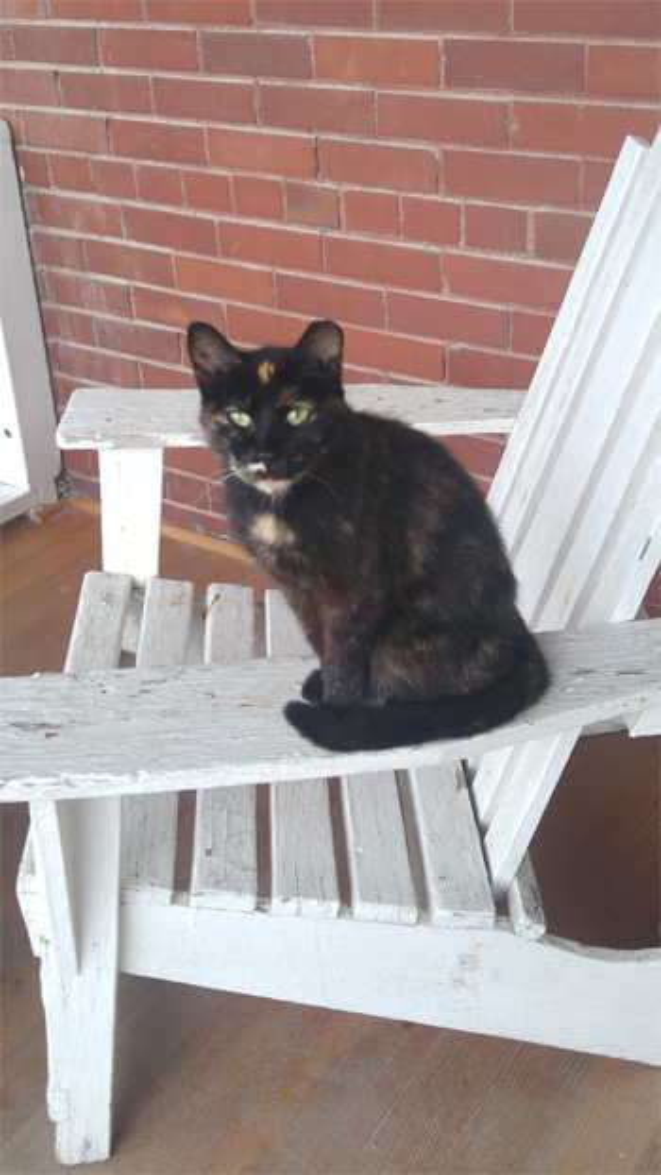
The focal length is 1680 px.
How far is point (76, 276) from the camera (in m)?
2.75
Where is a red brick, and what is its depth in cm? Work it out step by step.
Pixel: (514, 65)
Endpoints: (446, 61), (582, 68)
Size in the image = √((582 − 446)² + (68 − 61)²) = 136 px
True size ≈ 16.8 cm
Depth = focal length × true size / size in the image = 1680 × 16.8 / 136 = 207.5 cm
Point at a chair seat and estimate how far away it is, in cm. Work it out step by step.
Pixel: (276, 818)
Endpoints: (76, 618), (491, 924)
Size in the image = √((491 − 76)² + (924 − 618)²) = 516 px
True size ≈ 53.4 cm
Depth = focal length × true size / size in the image = 1680 × 53.4 / 516 = 173.9 cm
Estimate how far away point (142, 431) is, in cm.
189.7
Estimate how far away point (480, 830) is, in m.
1.75
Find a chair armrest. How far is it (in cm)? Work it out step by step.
Pixel: (186, 429)
Endpoints: (61, 422), (522, 399)
Size in the image = √((522 − 61)² + (422 − 399)²) = 462 px
True size ≈ 53.3 cm
Depth = focal length × true size / size in the image = 1680 × 53.3 / 462 = 193.8 cm
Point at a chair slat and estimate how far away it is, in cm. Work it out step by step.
Pixel: (225, 803)
Endpoints: (225, 909), (229, 584)
Size in the image = √((229 − 225)² + (909 − 584)²) = 325 px
True size ≈ 33.0 cm
Depth = focal length × true size / size in the image = 1680 × 33.0 / 325 = 170.6 cm
